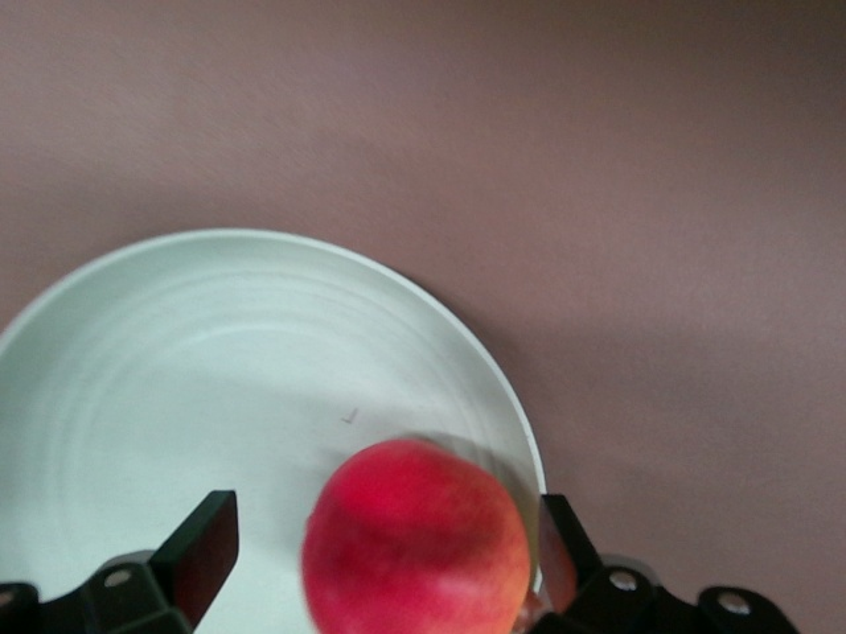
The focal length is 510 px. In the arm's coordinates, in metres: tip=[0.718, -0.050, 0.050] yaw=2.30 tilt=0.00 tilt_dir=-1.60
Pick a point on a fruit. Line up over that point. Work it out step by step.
Fruit: at (415, 542)
Going straight down, the gripper lands at: (392, 505)
Error right in the image ≈ 0.007 m
Error up in the image ≈ -0.006 m
Image right, in the arm's axes = (cos(yaw), sin(yaw)) = (cos(2.30), sin(2.30)) = (-0.666, 0.746)
Image up, in the arm's axes = (-sin(yaw), cos(yaw)) = (-0.746, -0.666)
Move = error right × image right + error up × image up = 0.007 × (-0.666, 0.746) + (-0.006) × (-0.746, -0.666) = (0.000, 0.009) m
Goal = tip + move = (0.718, -0.050) + (0.000, 0.009) = (0.718, -0.041) m
Length of the move = √(0.000² + 0.009²) = 0.009 m
Lined up before the move (within 0.02 m)? 0.009 < 0.02, so yes
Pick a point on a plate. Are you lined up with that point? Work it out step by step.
Plate: at (197, 383)
Going straight down, the gripper lands at: (392, 505)
Error right in the image ≈ -0.082 m
Error up in the image ≈ 0.029 m
Image right, in the arm's axes = (cos(yaw), sin(yaw)) = (cos(2.30), sin(2.30)) = (-0.666, 0.746)
Image up, in the arm's axes = (-sin(yaw), cos(yaw)) = (-0.746, -0.666)
Move = error right × image right + error up × image up = -0.082 × (-0.666, 0.746) + 0.029 × (-0.746, -0.666) = (0.033, -0.080) m
Goal = tip + move = (0.718, -0.050) + (0.033, -0.080) = (0.751, -0.130) m
Length of the move = √(0.033² + (-0.080)²) = 0.087 m
Lined up (within 0.02 m)? 0.087 ≥ 0.02, so no
